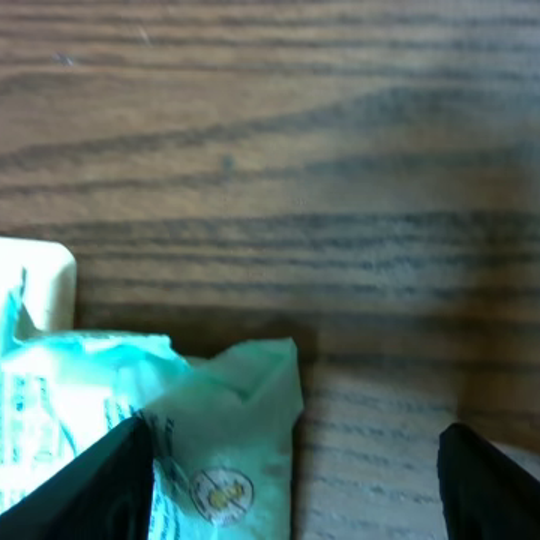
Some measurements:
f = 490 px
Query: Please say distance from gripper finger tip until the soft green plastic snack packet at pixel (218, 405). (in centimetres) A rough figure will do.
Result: roughly 2 centimetres
